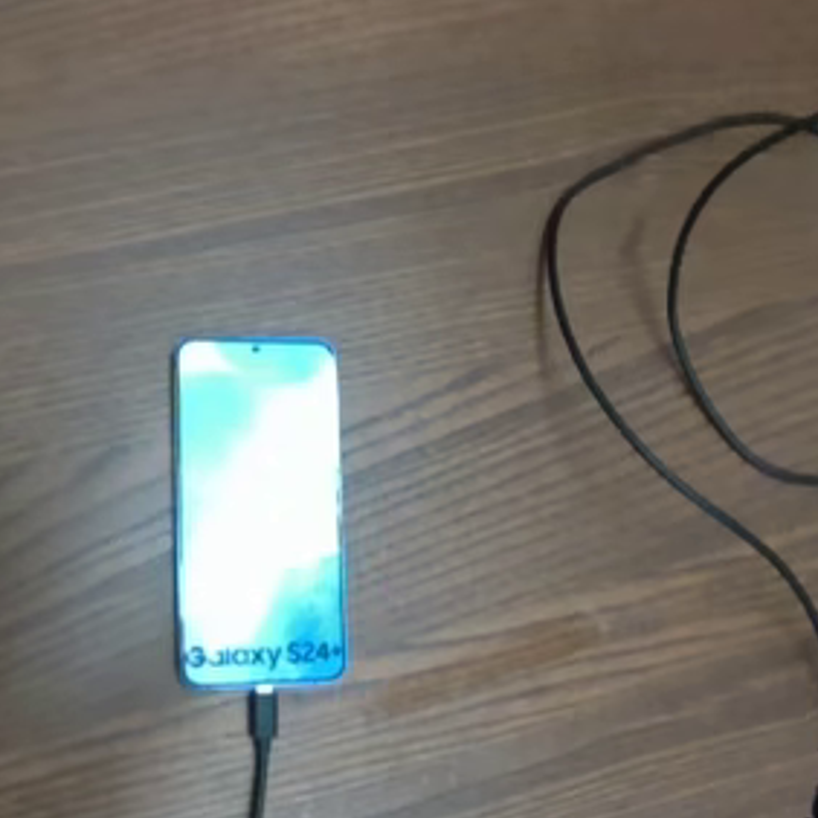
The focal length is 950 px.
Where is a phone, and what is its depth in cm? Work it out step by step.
Location: (259, 558)
Edges: (254, 341), (263, 687)
Size in pixels = √((263 − 254)² + (687 − 341)²) = 346 px
Actual size ≈ 15.7 cm
Distance = focal length × actual size / size in pixels = 950 × 15.7 / 346 = 43.1 cm
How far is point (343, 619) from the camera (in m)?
0.43
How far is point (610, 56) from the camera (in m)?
0.50
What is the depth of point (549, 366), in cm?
47.6
